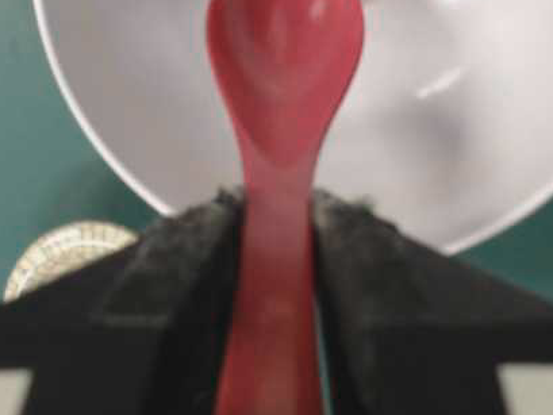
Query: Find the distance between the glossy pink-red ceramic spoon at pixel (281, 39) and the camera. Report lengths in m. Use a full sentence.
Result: The distance from the camera to the glossy pink-red ceramic spoon at pixel (281, 39) is 0.160 metres.
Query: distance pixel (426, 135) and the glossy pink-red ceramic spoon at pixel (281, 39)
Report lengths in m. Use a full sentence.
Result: As the crow flies, pixel (426, 135) to the glossy pink-red ceramic spoon at pixel (281, 39) is 0.087 metres.
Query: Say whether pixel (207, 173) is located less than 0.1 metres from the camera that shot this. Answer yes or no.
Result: No.
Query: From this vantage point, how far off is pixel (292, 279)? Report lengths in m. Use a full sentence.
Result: From the lens, pixel (292, 279) is about 0.130 metres away.
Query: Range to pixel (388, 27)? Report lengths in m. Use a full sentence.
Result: In this image, the depth of pixel (388, 27) is roughly 0.248 metres.
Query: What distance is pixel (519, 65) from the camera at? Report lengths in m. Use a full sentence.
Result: In this image, the depth of pixel (519, 65) is roughly 0.227 metres.
